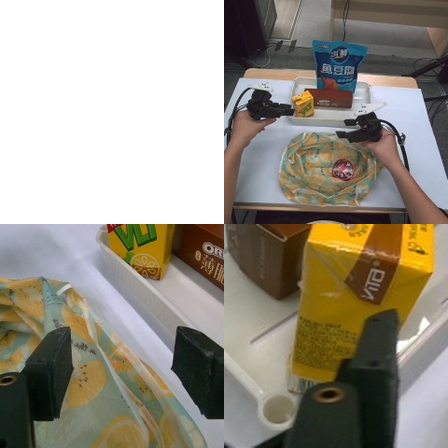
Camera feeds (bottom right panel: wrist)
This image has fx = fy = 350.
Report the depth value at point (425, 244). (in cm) 11.4 cm, roughly.
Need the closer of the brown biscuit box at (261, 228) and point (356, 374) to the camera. Point (356, 374) is closer to the camera.
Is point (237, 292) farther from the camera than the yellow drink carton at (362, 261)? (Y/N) Y.
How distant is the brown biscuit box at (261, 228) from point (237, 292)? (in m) ~0.055 m
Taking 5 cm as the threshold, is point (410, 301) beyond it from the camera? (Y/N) Y.
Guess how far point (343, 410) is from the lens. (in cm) 6.8 cm, roughly.
